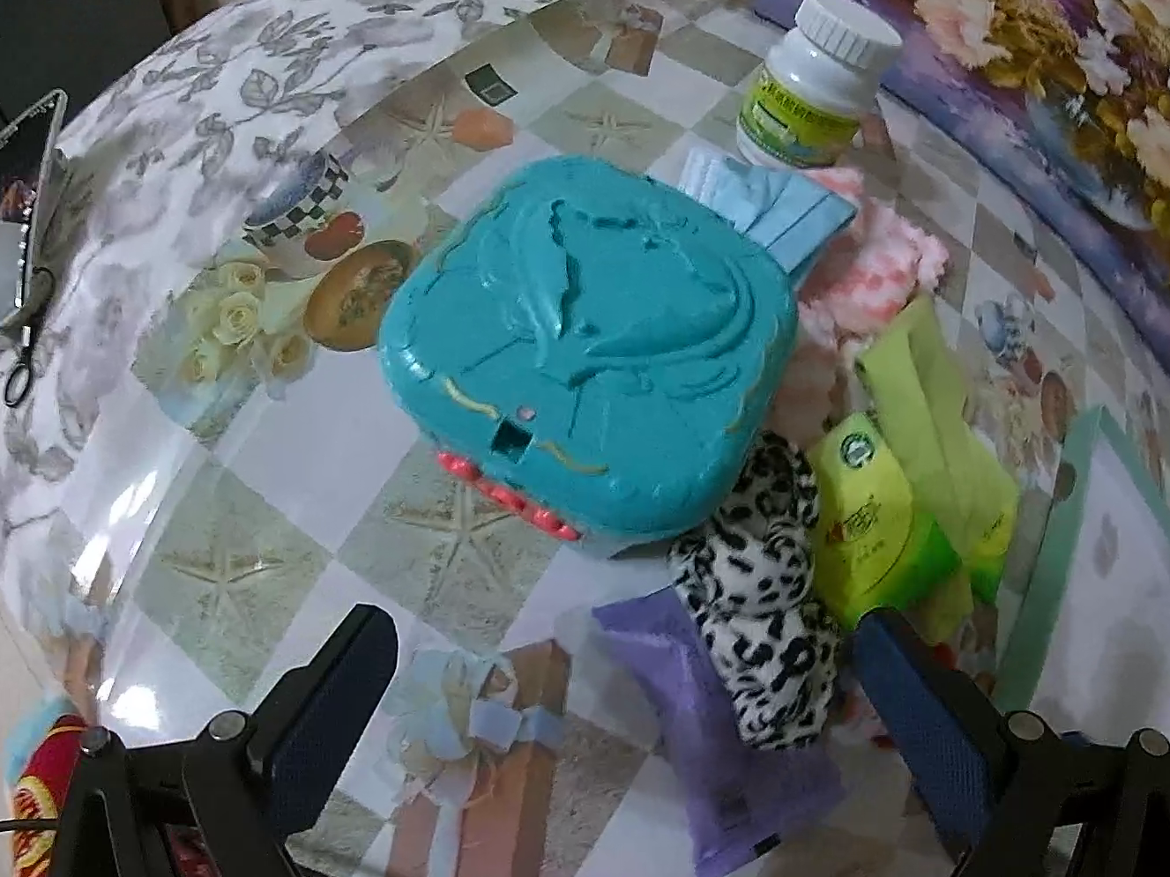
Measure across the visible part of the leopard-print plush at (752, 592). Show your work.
Real size ≈ 3.2 cm
Opposite edges: (684, 602), (810, 585)
Size in pixels = √((810 - 684)² + (602 - 585)²) = 127 px
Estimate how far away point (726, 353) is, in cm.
11.1
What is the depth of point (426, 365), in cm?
9.8
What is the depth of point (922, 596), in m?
0.16
